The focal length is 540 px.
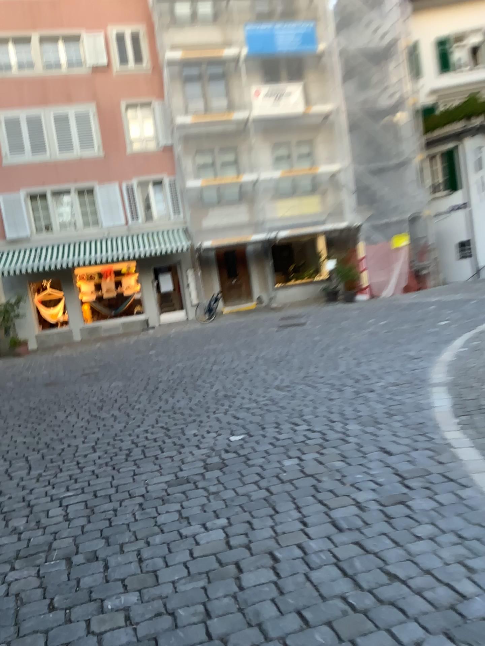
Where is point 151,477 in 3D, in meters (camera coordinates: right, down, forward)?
(-0.64, 1.14, 3.80)

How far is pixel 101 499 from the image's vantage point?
3.50 m

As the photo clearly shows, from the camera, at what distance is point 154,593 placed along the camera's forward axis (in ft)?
7.81

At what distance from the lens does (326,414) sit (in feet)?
15.9

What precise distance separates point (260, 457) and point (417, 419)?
54.3 inches

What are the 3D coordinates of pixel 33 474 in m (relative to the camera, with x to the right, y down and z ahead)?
(-1.62, 1.23, 4.16)

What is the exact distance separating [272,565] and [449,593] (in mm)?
766

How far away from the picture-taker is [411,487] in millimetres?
3119

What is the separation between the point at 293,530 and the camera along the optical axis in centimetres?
278

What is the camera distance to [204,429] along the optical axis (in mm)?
4828

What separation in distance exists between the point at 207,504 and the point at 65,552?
829 mm

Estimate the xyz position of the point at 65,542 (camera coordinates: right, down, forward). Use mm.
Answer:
(-970, 1253, 2965)

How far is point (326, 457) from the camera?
12.4 feet

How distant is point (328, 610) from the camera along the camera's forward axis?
210cm

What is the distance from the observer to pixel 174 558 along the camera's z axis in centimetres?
266
